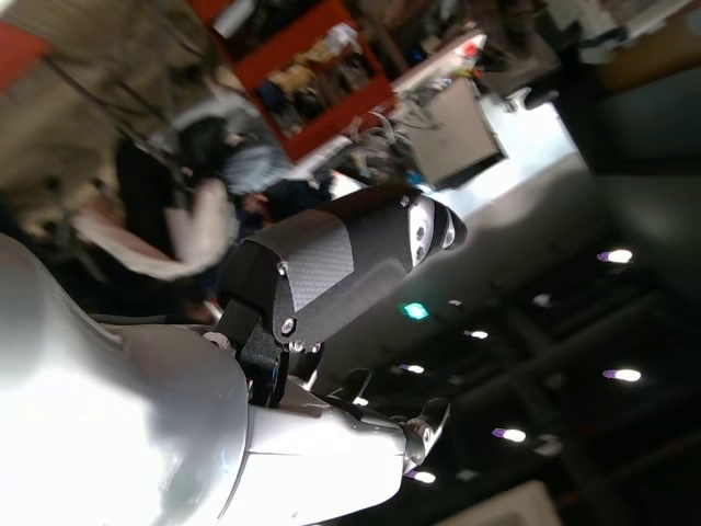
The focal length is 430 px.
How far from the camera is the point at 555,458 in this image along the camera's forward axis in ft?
14.076

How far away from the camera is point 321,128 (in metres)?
1.316

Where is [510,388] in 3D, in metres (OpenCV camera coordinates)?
(1.792, 1.404, 4.899)

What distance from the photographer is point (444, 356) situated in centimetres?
545.2

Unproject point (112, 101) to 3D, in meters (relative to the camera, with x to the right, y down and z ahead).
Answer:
(-0.935, -0.635, 1.650)

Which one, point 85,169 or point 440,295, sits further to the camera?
point 440,295

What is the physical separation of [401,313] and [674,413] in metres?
2.926

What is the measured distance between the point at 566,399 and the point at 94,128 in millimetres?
4774

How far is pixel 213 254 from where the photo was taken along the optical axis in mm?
1556

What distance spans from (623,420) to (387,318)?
107.14 inches

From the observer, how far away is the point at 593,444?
4189 mm

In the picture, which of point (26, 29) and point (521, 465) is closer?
point (26, 29)

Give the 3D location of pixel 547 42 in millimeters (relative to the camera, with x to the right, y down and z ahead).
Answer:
(1710, -1979, 3776)

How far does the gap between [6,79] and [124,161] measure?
16.77 inches

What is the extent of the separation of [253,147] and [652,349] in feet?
15.008

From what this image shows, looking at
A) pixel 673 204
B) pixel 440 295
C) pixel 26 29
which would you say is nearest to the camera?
pixel 26 29

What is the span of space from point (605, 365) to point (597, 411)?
0.507 m

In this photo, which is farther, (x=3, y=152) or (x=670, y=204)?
(x=670, y=204)

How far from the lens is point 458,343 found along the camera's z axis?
5441 millimetres

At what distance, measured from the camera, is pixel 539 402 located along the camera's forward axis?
15.294ft

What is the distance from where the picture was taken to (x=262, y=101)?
1.414m

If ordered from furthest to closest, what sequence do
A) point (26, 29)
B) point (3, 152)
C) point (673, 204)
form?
1. point (673, 204)
2. point (3, 152)
3. point (26, 29)

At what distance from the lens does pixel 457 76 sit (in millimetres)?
1666
